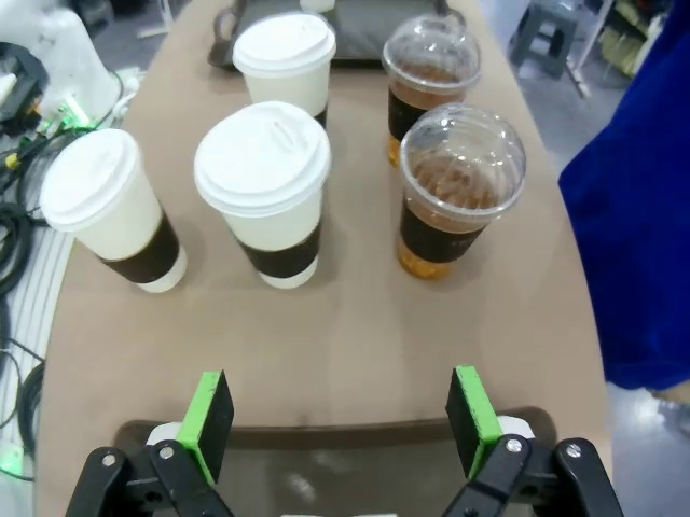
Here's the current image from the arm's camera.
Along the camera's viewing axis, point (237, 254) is 0.387 meters out.
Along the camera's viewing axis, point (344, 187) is 0.424 meters out.
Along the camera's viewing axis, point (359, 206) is 0.413 meters out.
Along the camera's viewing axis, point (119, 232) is 0.255 meters out.
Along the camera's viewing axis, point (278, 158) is 0.229 meters out.
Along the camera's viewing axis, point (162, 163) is 0.441 meters out.
